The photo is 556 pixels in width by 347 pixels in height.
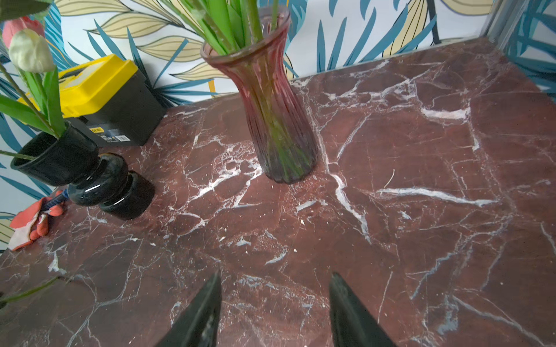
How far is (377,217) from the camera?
0.270 metres

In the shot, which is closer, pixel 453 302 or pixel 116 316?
pixel 453 302

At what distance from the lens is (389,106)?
372 mm

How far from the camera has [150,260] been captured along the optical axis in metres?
0.343

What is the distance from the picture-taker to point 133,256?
36.0cm

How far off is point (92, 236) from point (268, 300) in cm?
42.0

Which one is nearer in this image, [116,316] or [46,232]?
[116,316]

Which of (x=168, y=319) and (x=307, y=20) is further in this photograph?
(x=307, y=20)

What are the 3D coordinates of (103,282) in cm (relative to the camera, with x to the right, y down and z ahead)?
(-30.3, 18.6, 34.8)

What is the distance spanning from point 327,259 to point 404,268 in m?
0.089

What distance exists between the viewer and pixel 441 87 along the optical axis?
35.9 cm

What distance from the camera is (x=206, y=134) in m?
0.501

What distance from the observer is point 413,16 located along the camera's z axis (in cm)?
42.1

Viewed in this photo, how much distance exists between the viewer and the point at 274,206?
12.94 inches

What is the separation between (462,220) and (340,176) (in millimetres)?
155

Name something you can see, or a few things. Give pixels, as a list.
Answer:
- glass vase [277, 121]

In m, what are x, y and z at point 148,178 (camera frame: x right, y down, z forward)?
(-0.304, 0.018, 0.474)

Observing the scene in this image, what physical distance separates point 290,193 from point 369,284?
0.523ft
